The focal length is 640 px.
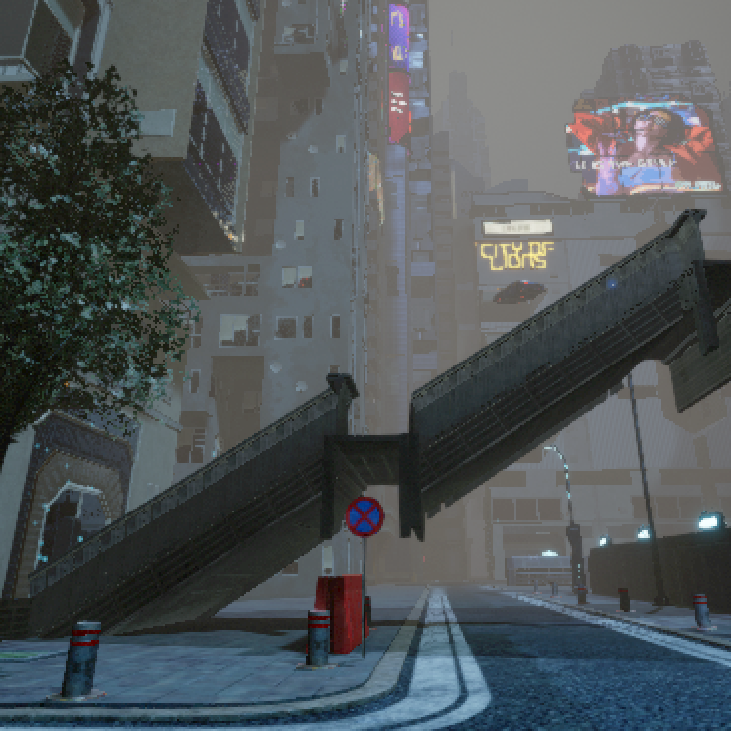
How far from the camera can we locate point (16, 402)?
800 centimetres

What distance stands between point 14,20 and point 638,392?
74138mm

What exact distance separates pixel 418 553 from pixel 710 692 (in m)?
67.6

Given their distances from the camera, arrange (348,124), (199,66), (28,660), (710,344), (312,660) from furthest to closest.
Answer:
(348,124), (199,66), (710,344), (28,660), (312,660)

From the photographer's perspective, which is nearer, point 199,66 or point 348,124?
point 199,66

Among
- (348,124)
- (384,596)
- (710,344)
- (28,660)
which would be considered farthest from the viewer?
(348,124)

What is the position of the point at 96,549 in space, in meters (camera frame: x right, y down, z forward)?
(-4.58, 3.10, 11.43)

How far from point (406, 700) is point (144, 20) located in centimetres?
2114

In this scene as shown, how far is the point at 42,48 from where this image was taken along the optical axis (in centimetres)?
1750

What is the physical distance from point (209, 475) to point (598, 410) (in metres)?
71.4

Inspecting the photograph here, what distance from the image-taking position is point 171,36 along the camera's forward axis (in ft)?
63.9

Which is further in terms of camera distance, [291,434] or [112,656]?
[291,434]

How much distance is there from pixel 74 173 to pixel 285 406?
23898mm

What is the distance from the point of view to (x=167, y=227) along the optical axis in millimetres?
21926

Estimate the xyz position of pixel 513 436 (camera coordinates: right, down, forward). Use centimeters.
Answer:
(279, 128, 1187)

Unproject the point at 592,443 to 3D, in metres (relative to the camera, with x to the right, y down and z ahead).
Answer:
(27.08, 9.04, 74.76)

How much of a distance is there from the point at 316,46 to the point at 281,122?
502 centimetres

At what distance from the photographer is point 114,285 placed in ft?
26.3

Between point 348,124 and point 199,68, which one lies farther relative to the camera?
point 348,124

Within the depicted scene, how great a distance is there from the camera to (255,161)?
140ft

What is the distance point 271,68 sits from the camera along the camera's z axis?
40.8 metres

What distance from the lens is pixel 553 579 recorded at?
47.1m

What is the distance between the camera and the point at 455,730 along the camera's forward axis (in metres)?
4.46
